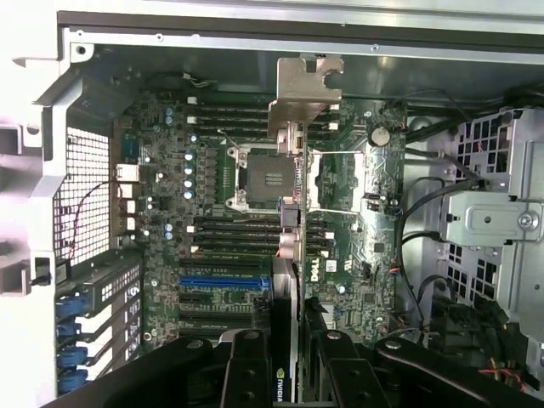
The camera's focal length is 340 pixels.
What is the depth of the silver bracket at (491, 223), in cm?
30.2
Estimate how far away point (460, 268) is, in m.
0.362
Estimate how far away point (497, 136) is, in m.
0.307
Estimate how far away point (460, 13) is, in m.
0.210
